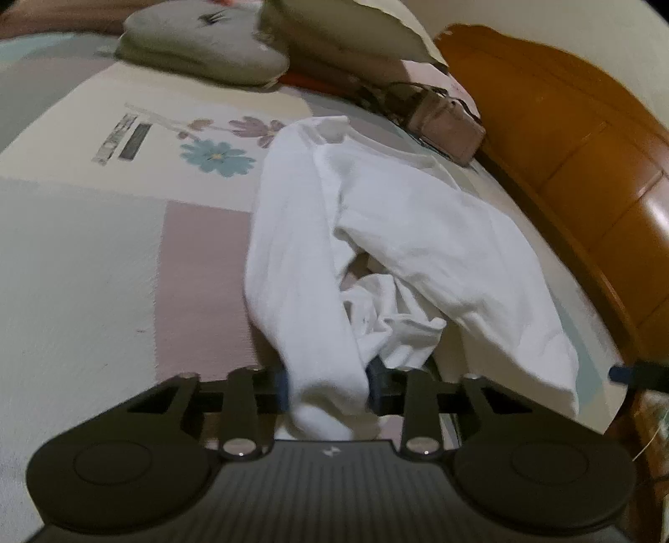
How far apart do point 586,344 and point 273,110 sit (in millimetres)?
636

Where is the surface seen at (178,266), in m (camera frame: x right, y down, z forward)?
(-0.090, -0.009, 0.168)

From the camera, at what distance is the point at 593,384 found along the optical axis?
1.108 feet

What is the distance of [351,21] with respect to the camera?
0.46 m

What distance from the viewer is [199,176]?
9.01 inches

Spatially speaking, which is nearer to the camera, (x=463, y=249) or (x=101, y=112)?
(x=463, y=249)

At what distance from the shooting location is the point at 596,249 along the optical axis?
2.060 ft

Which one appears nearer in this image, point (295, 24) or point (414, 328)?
point (414, 328)

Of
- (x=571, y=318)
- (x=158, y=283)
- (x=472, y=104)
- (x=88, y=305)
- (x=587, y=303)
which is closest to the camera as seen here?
(x=88, y=305)

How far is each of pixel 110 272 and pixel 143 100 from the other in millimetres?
260

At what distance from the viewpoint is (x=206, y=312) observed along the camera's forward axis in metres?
0.16

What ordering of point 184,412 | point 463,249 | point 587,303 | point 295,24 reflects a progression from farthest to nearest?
point 587,303
point 295,24
point 463,249
point 184,412

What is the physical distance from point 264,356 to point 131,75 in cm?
43.2

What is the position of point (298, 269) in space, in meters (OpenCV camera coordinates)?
(-0.017, -0.006, 0.154)

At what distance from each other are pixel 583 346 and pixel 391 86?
75.0 centimetres

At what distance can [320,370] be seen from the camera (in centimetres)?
11.6

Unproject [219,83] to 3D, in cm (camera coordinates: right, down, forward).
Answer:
(-17.5, -30.6, 38.9)

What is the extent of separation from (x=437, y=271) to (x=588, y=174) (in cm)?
91.0

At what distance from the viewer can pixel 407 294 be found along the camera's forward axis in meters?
0.17

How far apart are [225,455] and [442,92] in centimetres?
84.7

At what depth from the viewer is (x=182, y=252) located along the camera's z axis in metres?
0.17

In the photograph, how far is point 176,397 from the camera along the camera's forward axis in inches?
2.96

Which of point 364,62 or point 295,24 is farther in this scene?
point 364,62
